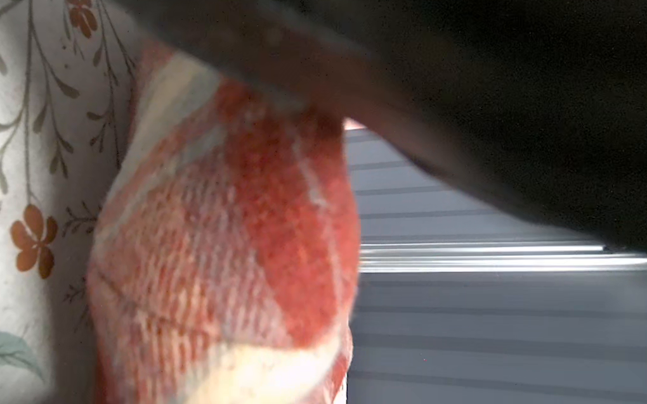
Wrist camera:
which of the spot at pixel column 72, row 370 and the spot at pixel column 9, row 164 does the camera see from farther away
the spot at pixel column 72, row 370
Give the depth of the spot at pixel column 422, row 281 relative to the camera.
35.7 in
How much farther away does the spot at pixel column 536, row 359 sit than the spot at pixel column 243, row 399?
29.0 in
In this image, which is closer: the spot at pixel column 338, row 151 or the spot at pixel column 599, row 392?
the spot at pixel column 338, row 151
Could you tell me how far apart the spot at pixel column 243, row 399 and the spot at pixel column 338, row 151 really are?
1.7 in
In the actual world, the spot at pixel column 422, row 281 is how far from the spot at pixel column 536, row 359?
7.9 in
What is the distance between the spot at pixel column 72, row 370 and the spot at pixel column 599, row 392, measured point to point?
32.8 in
